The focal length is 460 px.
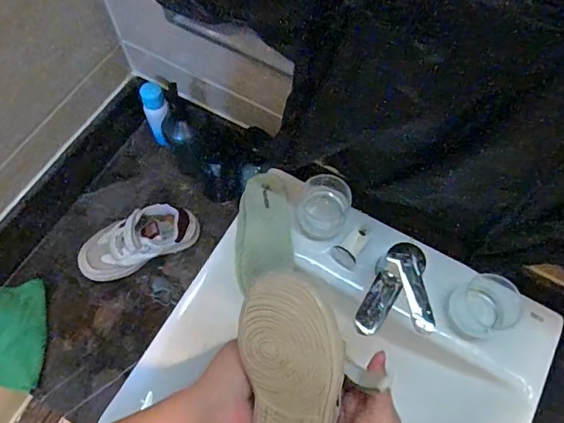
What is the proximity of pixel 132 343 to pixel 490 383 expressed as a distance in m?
0.53

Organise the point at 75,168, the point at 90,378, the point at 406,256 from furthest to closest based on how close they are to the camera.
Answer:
1. the point at 75,168
2. the point at 90,378
3. the point at 406,256

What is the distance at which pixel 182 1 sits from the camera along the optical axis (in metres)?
0.54

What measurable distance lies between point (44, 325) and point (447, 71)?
713 millimetres

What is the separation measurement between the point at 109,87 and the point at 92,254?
0.932ft

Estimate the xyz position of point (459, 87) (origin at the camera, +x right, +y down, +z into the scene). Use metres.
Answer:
(0.223, -0.155, 0.579)

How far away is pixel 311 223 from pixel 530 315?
0.32m

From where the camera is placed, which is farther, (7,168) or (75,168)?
(75,168)

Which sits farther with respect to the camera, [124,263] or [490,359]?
[124,263]

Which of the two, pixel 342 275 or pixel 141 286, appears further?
pixel 141 286

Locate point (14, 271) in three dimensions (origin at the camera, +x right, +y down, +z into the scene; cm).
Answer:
(-44.7, 10.1, 77.1)

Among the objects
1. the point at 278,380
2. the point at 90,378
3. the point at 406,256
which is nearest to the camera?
the point at 278,380

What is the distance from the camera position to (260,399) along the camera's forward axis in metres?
0.41

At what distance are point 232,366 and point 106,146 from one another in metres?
0.57

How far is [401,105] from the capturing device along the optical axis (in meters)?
0.61

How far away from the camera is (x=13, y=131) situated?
667mm

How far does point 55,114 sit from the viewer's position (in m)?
0.72

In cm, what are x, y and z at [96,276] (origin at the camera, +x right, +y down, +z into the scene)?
(-29.5, 10.4, 73.5)

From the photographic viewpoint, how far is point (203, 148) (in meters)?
0.79

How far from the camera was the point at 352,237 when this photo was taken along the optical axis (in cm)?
65.0

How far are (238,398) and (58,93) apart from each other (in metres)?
0.55

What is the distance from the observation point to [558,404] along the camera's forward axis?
1.965ft

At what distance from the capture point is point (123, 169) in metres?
0.86
